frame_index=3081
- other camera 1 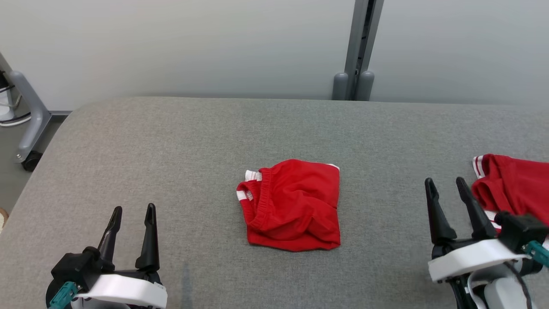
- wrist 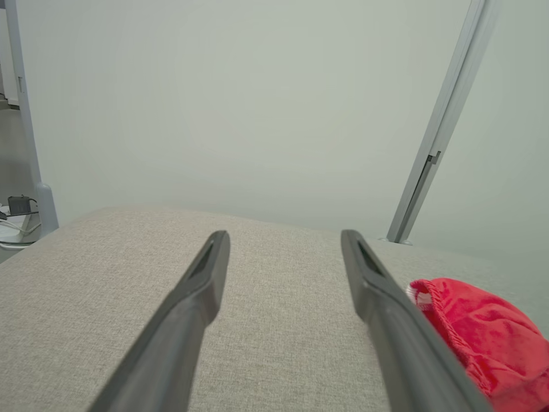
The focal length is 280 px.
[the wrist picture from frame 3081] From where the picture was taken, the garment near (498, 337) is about 209 mm away.
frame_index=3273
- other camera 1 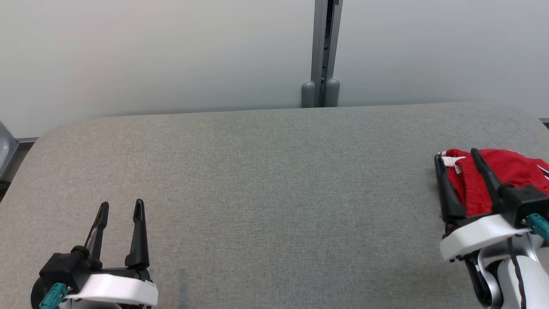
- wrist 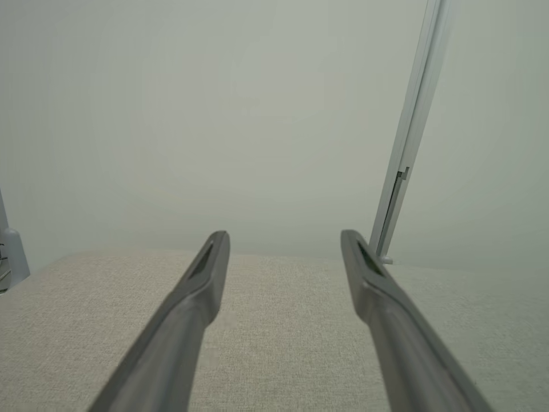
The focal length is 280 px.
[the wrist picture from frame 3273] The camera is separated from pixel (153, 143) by 680 mm.
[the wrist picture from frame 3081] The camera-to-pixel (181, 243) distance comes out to 386 mm.
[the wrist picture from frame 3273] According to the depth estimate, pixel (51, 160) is 682 mm from the camera.
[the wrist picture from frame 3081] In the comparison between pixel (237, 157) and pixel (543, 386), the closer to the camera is pixel (543, 386).
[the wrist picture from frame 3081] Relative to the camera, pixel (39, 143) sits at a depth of 730 mm.
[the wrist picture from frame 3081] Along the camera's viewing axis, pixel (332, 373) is 224 mm out.
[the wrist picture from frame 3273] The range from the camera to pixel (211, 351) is 274 mm.
